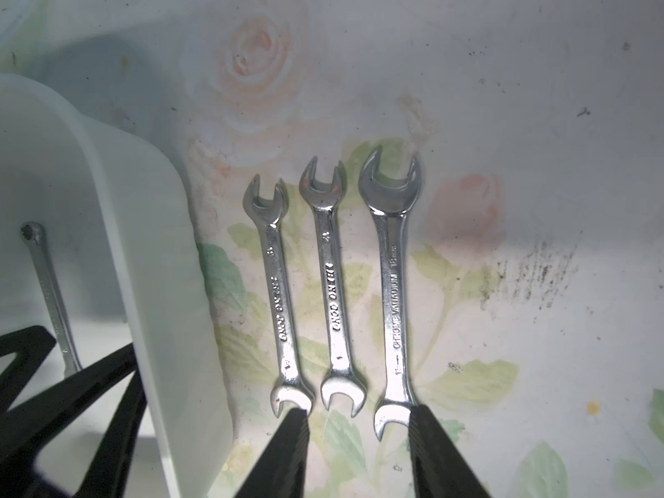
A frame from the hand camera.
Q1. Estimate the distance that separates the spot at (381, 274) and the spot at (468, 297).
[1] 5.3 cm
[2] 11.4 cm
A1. [1]

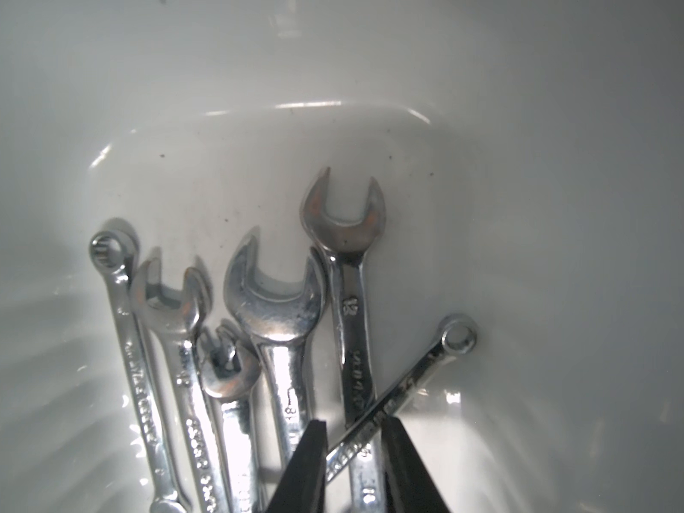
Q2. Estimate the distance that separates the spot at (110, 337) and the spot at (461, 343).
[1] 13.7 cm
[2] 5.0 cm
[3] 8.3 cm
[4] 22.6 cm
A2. [1]

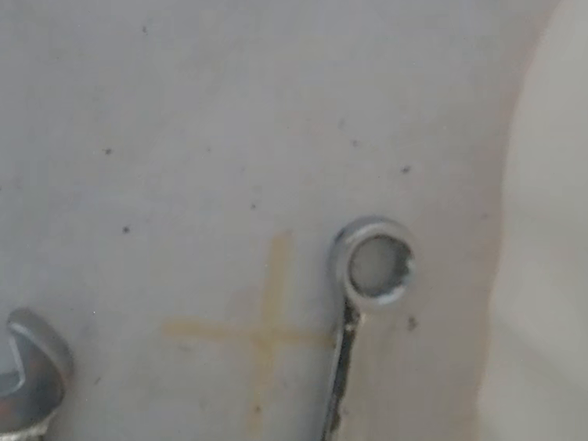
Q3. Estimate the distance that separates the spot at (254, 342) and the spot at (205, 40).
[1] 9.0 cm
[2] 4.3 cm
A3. [2]

